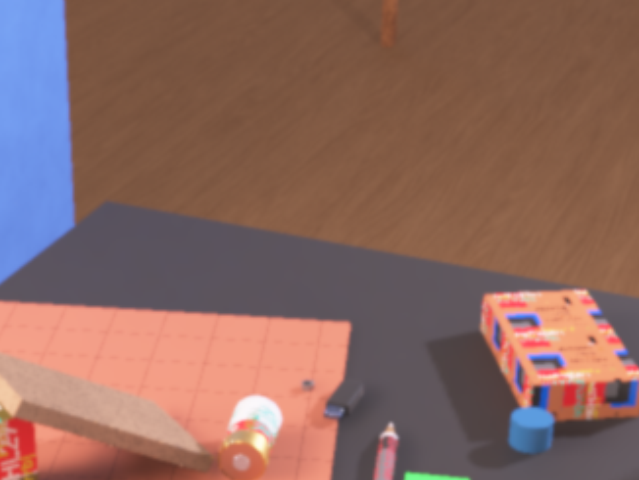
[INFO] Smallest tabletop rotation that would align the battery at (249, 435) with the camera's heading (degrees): 8
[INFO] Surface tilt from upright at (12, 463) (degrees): 0
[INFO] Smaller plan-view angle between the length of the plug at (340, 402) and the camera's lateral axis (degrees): 70
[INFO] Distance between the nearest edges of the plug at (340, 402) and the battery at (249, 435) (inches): 1.6
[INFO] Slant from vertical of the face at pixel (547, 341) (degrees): 90
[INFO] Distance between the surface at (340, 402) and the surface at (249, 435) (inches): 4.3
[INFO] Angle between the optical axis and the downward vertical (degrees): 66
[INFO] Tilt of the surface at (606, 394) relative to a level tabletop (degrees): 90
